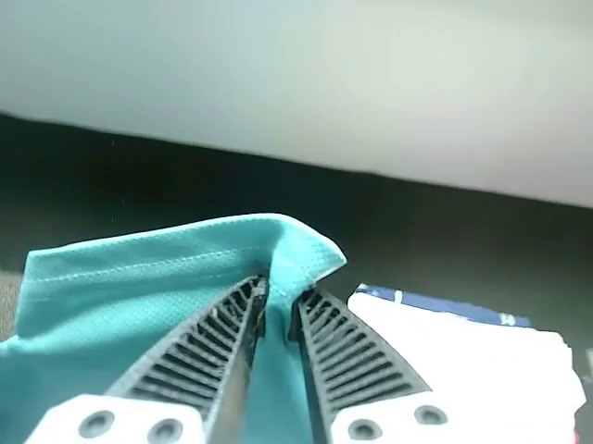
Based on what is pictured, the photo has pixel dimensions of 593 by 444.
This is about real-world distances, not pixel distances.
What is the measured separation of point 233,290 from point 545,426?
30.5cm

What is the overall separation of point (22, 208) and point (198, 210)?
0.169 m

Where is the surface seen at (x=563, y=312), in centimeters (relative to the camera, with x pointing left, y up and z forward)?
(-26.2, -9.2, 40.8)

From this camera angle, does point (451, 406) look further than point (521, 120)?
No

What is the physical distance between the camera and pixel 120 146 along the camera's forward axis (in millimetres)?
465

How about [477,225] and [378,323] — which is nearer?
[378,323]

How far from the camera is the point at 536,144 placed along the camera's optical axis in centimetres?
44.6

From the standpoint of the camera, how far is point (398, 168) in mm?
499

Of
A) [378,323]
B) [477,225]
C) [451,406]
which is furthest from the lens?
[477,225]

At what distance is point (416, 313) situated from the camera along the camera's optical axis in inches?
13.88

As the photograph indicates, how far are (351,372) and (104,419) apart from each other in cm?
4.9

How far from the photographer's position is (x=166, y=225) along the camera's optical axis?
1.360ft

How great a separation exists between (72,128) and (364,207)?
0.336 m

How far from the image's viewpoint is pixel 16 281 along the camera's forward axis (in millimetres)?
371

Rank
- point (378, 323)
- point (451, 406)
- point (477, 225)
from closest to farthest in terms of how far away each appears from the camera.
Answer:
point (451, 406) < point (378, 323) < point (477, 225)

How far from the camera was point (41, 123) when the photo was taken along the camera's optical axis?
1.551ft

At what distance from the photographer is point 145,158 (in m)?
0.457

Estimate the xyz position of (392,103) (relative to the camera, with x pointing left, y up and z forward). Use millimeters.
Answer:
(-100, 114, 423)

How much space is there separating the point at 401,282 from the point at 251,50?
262 mm

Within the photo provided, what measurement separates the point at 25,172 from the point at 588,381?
0.577 m

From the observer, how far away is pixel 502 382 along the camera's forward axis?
0.328 m

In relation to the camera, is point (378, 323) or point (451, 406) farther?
point (378, 323)

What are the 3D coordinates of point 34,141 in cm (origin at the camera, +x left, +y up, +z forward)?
(27.9, 8.1, 45.9)
